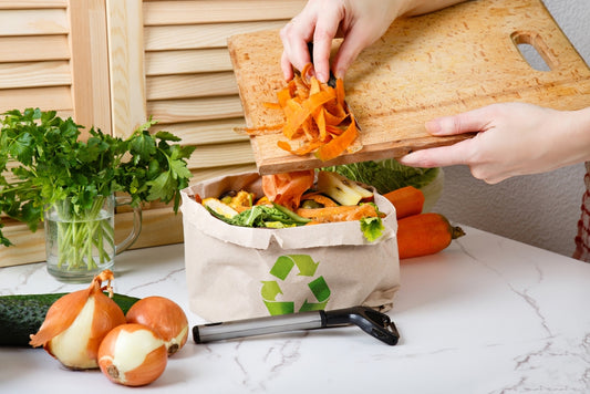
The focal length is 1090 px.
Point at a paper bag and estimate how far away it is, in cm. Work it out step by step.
Location: (282, 261)
Edges: (185, 252), (397, 272)
Size in pixels = sqrt((397 - 185)^2 + (272 - 252)^2) = 213 px
Real size ≈ 19.2 cm
Depth = focal length * real size / size in pixels = 1090 * 19.2 / 213 = 98.3 cm
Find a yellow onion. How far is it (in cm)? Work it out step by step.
Location: (80, 324)
Edges: (54, 356), (113, 276)
Size in pixels = sqrt((113 - 54)^2 + (356 - 276)^2) = 99 px
Real size ≈ 8.2 cm
Depth = focal length * real size / size in pixels = 1090 * 8.2 / 99 = 90.3 cm
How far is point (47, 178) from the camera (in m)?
1.05
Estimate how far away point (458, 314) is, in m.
1.03
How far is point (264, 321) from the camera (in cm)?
95.4
